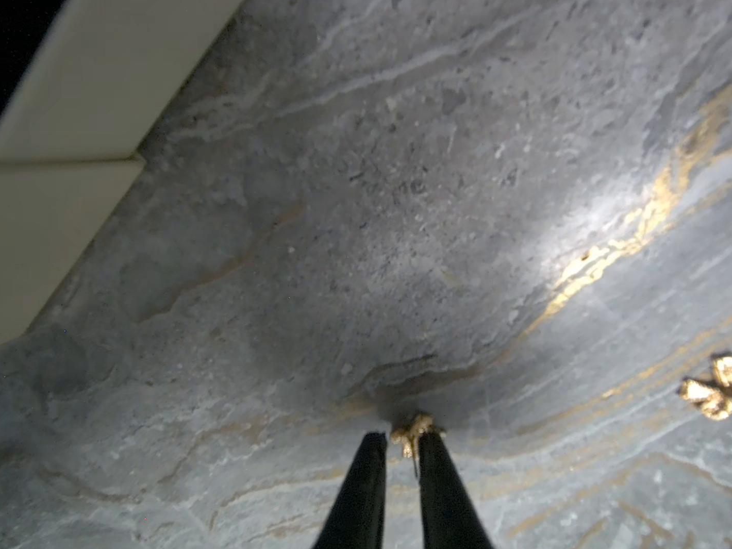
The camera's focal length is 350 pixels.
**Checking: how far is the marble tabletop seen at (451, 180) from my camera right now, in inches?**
3.2

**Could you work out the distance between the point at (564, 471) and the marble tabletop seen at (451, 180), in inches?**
3.4

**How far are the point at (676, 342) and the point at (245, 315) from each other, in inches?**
4.6

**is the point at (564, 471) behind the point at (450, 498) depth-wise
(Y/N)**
Y

